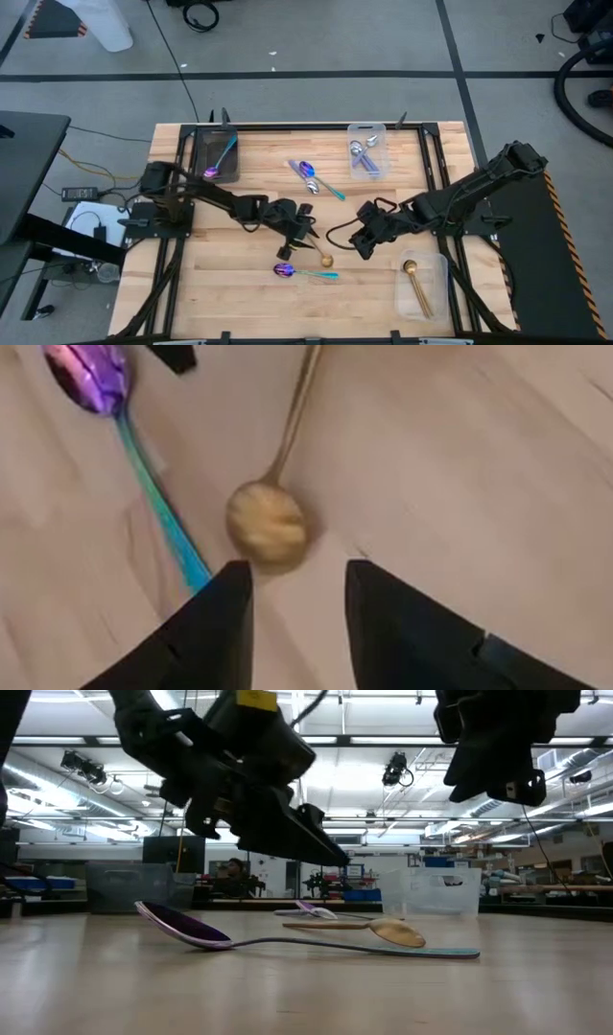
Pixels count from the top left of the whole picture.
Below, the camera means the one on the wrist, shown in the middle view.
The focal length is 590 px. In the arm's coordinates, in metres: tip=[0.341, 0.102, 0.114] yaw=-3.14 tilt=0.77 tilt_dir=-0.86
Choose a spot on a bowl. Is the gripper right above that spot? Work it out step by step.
Bowl: at (266, 522)
Where the gripper would land: (464, 591)
Gap right in the image ≈ -0.077 m
Gap up in the image ≈ 0.029 m
Image right, in the arm's axes = (cos(yaw), sin(yaw)) = (cos(-3.14), sin(-3.14)) = (-1.000, -0.002)
Image up, in the arm's axes = (-sin(yaw), cos(yaw)) = (0.002, -1.000)
Move = gap right × image right + gap up × image up = -0.077 × (-1.000, -0.002) + 0.029 × (0.002, -1.000) = (0.077, -0.029) m
New position = tip + move = (0.341, 0.102) + (0.077, -0.029) = (0.418, 0.073) m
Distance to move = √(0.077² + (-0.029)²) = 0.082 m
Lined up (within 0.02 m)? 0.082 ≥ 0.02, so no
